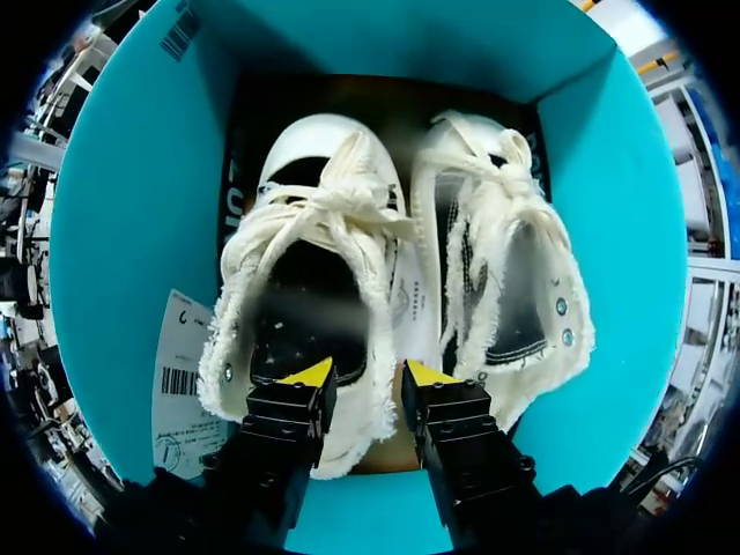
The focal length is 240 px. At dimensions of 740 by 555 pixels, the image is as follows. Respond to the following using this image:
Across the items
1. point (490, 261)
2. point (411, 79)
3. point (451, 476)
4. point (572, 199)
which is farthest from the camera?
point (411, 79)

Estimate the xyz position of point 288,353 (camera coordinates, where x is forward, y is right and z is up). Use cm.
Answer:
(10.5, -3.9, -3.6)

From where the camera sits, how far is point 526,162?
0.344 ft

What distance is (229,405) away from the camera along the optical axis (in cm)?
8.4

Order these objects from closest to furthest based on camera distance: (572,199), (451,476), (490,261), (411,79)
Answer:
(451,476) → (490,261) → (572,199) → (411,79)

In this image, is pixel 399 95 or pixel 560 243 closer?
pixel 560 243

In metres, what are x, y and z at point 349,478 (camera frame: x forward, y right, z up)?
(0.183, -0.023, -0.205)

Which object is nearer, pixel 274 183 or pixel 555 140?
pixel 274 183

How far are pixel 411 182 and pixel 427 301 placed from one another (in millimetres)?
92

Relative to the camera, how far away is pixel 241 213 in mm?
157

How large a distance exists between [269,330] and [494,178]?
0.444 feet

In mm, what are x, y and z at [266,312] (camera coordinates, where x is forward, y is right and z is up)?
(108, -50, -18)

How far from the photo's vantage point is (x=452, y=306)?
0.420 ft

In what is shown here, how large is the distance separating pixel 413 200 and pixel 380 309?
95mm

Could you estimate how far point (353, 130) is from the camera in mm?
118

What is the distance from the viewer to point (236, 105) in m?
0.13

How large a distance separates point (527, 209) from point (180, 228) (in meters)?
0.17

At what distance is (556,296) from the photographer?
0.364 feet

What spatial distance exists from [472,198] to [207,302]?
0.525 feet

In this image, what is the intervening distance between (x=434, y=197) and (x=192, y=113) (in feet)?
0.51

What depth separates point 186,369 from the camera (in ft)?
0.32

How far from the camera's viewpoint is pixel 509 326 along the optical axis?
0.347 ft

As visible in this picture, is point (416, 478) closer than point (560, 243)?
No
